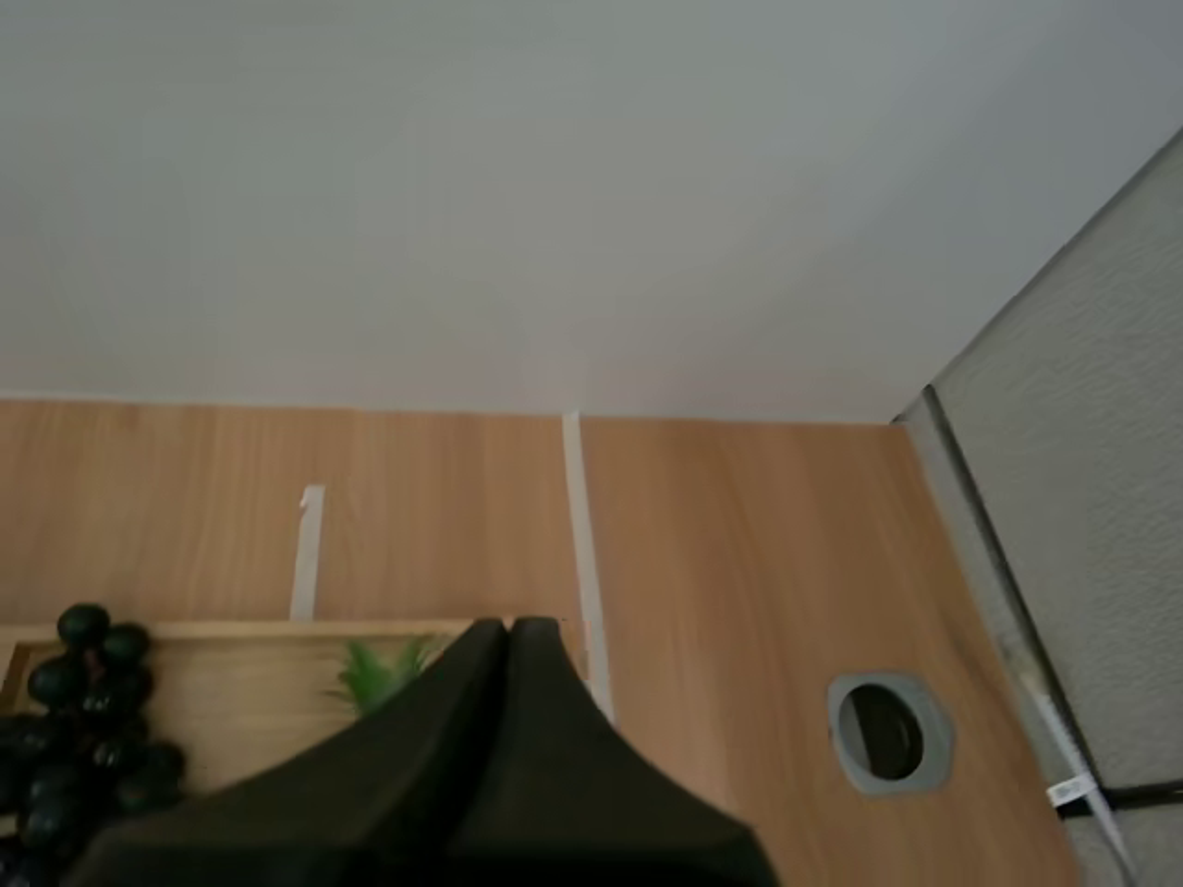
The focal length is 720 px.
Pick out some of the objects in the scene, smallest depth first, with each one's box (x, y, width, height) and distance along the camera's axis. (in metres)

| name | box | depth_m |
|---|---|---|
| dark grape bunch | [0, 604, 185, 283] | 0.304 |
| green plastic leaf | [336, 638, 98, 79] | 0.334 |
| wooden tray | [0, 621, 471, 172] | 0.365 |

